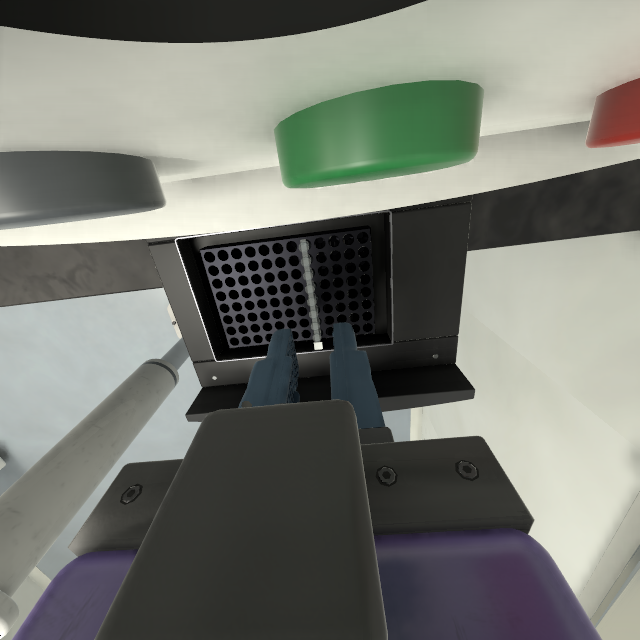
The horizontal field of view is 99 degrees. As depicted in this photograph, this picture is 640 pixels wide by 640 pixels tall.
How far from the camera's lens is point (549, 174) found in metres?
0.063

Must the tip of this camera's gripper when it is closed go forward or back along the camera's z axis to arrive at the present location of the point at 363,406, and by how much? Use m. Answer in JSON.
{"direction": "back", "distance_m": 0.065}

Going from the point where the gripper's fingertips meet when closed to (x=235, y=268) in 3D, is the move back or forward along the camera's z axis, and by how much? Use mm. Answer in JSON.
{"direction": "forward", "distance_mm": 21}

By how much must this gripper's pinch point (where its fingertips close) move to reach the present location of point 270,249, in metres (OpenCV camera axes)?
(-0.029, -0.060, 0.015)

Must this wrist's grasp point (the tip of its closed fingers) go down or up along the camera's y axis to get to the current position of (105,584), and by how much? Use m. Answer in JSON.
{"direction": "down", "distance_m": 0.033}

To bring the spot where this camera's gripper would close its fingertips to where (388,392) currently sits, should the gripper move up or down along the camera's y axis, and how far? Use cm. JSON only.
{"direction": "down", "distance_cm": 3.4}

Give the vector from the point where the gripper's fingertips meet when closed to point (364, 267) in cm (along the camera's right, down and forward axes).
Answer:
(3.3, -5.1, 2.6)

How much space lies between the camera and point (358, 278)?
0.590 ft

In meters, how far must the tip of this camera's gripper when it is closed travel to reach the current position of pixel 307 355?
0.047

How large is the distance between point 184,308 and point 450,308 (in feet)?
0.602

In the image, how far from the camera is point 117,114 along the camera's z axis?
0.068ft

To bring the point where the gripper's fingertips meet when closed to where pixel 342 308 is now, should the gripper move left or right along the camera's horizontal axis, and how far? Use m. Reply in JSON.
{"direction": "right", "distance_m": 0.019}

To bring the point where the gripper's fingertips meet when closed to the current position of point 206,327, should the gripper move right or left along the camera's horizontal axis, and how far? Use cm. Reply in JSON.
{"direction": "left", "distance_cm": 7.9}

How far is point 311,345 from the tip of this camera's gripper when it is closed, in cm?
5.0

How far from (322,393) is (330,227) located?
115 mm

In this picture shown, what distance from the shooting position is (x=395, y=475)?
0.061 metres

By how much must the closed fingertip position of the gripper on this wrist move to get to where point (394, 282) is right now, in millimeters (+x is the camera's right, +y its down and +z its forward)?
(52, -40, 20)

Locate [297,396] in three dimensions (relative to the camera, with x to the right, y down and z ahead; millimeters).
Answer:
(-11, 38, 136)

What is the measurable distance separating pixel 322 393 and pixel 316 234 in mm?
109

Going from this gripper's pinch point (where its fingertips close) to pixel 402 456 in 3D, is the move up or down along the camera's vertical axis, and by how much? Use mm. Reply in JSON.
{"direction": "down", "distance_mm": 18}
